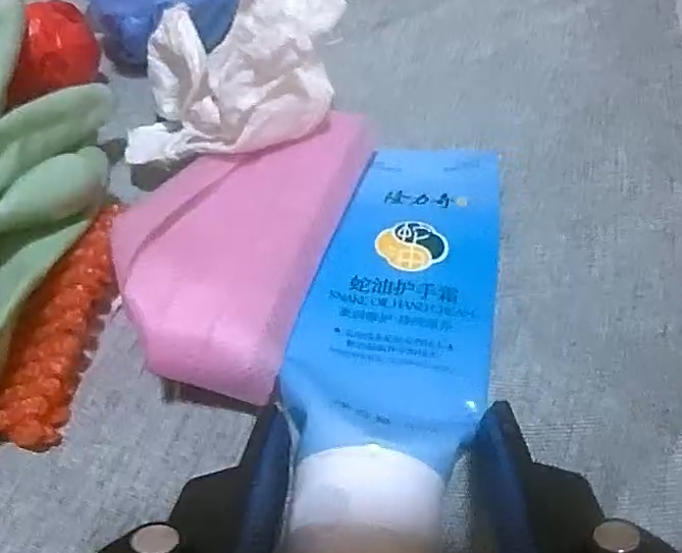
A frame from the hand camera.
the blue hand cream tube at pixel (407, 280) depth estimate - 5.4 in
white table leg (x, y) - Not in this picture
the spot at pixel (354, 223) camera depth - 5.8 in
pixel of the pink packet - (237, 260)
